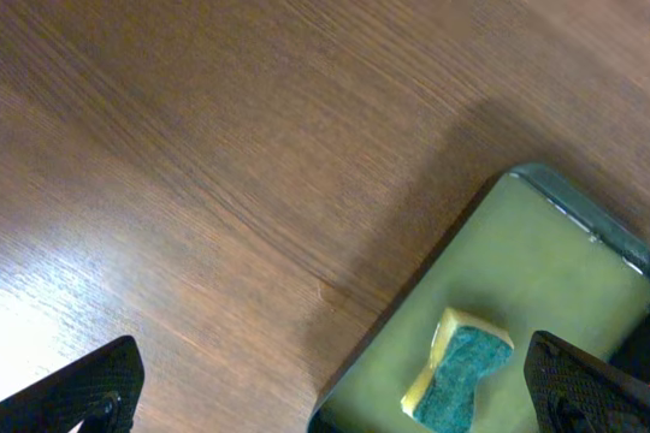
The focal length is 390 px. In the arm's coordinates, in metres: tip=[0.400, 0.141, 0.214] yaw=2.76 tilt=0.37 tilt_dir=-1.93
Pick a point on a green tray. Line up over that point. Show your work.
Green tray: at (336, 391)
Spot straight below the gripper: (338, 234)
Gap right in the picture ≈ 0.000 m
Gap up in the picture ≈ -0.134 m
Picture right, in the arm's axes = (cos(yaw), sin(yaw)) = (cos(2.76), sin(2.76)) = (-0.928, 0.372)
Picture up, in the arm's axes = (-sin(yaw), cos(yaw)) = (-0.372, -0.928)
Move = gap right * picture right + gap up * picture up = 0.000 * (-0.928, 0.372) + (-0.134) * (-0.372, -0.928) = (0.050, 0.124) m
New position = tip + move = (0.400, 0.141) + (0.050, 0.124) = (0.450, 0.265) m
Distance to move = sqrt(0.050^2 + 0.124^2) = 0.134 m
Lined up to begin with (within 0.02 m)? 0.134 >= 0.02, so no
